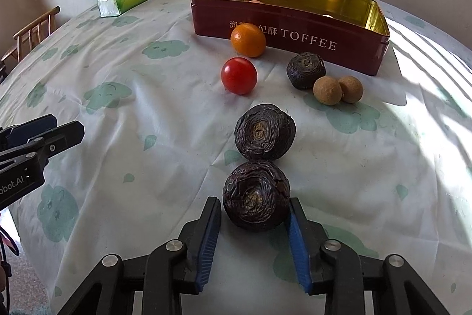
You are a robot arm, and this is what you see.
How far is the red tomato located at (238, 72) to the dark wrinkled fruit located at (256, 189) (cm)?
Close to 10cm.

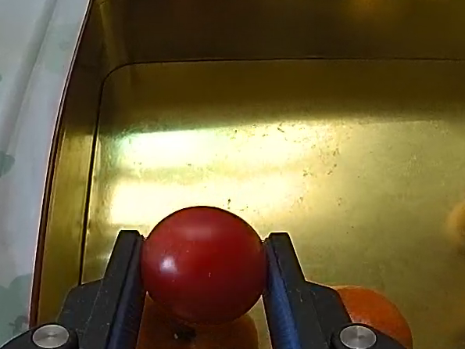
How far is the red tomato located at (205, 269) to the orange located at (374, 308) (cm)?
Close to 5cm.

